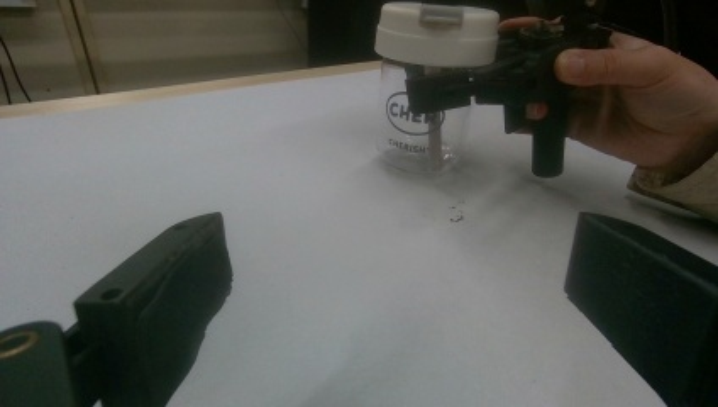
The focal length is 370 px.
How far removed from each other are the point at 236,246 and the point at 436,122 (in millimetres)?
161

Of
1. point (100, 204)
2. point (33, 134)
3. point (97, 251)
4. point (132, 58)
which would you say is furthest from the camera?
point (132, 58)

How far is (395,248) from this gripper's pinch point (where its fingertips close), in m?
0.109

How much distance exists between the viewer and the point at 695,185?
0.250 metres

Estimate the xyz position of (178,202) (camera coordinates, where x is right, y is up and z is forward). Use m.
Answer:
(-0.116, 0.001, 0.236)

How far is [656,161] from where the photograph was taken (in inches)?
10.18

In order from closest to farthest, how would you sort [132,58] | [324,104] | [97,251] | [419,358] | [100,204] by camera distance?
1. [419,358]
2. [97,251]
3. [100,204]
4. [324,104]
5. [132,58]

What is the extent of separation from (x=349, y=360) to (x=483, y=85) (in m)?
0.173

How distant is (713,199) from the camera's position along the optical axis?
25.1 centimetres

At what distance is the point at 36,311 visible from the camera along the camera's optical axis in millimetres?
159

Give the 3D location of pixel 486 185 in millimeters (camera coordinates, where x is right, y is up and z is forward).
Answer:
(104, 15, 299)

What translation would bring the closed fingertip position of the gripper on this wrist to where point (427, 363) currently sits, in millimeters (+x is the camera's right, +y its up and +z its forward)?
(20, -61, 44)

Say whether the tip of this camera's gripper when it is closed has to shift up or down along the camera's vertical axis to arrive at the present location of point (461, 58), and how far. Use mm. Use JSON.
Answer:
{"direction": "up", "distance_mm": 98}

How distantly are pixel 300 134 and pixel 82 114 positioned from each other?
7.54 inches

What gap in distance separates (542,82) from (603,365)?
0.154m

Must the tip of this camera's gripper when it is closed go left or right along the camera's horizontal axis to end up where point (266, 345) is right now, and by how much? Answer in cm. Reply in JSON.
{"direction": "left", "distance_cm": 4.9}

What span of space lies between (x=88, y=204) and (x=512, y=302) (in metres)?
0.255

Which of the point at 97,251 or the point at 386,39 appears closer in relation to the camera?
the point at 97,251

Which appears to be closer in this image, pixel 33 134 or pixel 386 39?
pixel 386 39

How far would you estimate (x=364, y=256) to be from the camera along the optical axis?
210 millimetres

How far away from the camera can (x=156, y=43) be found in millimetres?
1387

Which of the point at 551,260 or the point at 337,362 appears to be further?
the point at 551,260

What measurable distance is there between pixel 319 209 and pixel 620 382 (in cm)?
18.1

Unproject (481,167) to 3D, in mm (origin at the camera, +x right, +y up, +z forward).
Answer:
(108, 33, 325)

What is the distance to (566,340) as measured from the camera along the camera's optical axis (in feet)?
0.580

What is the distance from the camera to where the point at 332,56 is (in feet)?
5.151

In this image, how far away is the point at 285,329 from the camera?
16.3cm
